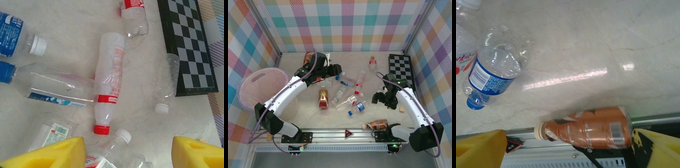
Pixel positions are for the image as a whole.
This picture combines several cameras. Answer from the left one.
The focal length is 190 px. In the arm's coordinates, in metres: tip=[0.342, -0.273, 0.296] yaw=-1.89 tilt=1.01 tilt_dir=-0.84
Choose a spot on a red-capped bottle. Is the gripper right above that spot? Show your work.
Red-capped bottle: at (111, 85)
Going straight down, the gripper lands at: (20, 147)
Offset right in the picture ≈ 0.129 m
Offset up in the picture ≈ 0.113 m
Picture right, in the arm's axes = (cos(yaw), sin(yaw)) = (cos(-1.89), sin(-1.89)) = (-0.314, -0.949)
Picture up, in the arm's axes = (-sin(yaw), cos(yaw)) = (0.949, -0.314)
Move = offset right × picture right + offset up × picture up = 0.129 × (-0.314, -0.949) + 0.113 × (0.949, -0.314) = (0.067, -0.158) m
New position = tip + move = (0.342, -0.273) + (0.067, -0.158) = (0.409, -0.431) m
Distance to move = √(0.067² + (-0.158)²) = 0.172 m
Lined up (within 0.02 m)? 0.172 ≥ 0.02, so no
